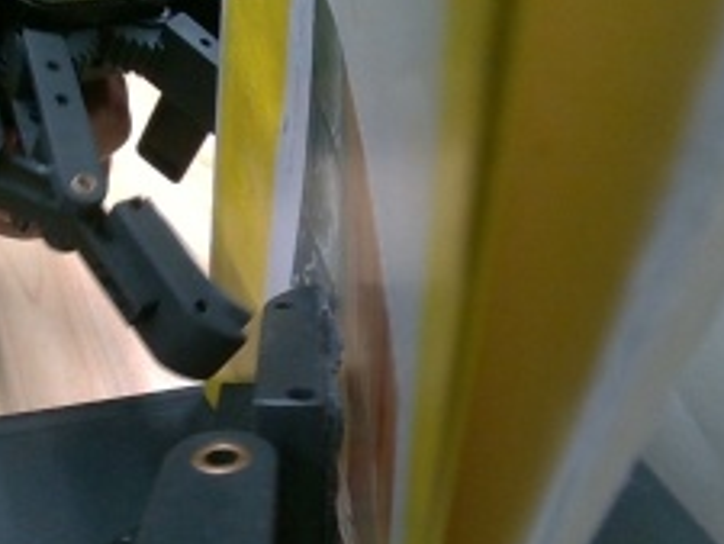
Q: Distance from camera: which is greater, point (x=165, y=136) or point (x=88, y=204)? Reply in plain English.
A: Point (x=165, y=136).
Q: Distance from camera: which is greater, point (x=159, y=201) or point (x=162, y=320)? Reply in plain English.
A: Point (x=159, y=201).
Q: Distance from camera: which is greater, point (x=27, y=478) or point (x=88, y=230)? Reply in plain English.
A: Point (x=27, y=478).
